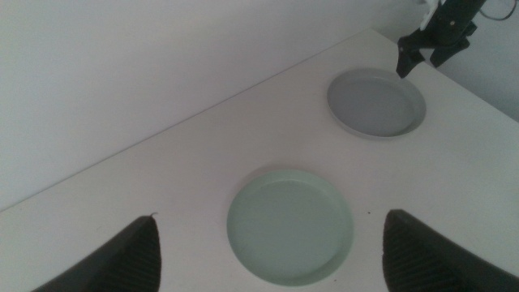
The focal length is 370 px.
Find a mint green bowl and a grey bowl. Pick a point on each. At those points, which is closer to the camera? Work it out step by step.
Mint green bowl: pixel (289, 225), depth ≈ 56.6 cm
Grey bowl: pixel (377, 103), depth ≈ 73.2 cm
Depths: 56.6 < 73.2
Closer: mint green bowl
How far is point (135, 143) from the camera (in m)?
0.679
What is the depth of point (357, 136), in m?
0.686
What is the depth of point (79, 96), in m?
0.546
